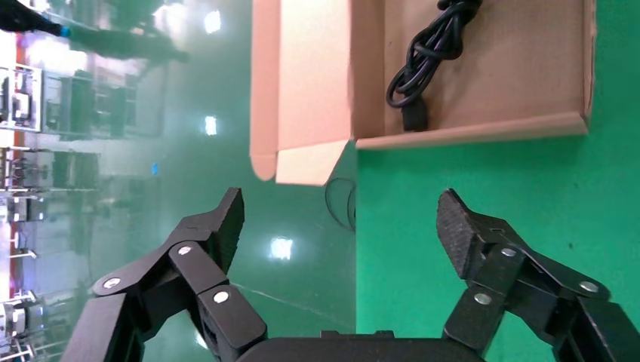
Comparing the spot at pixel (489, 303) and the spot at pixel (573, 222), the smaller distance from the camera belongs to the spot at pixel (489, 303).
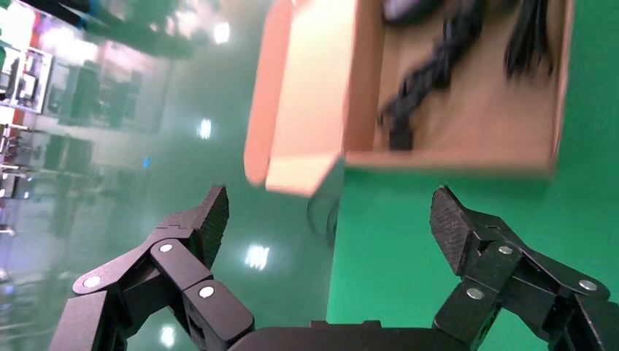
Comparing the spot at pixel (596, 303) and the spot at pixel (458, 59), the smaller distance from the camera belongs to the spot at pixel (596, 303).
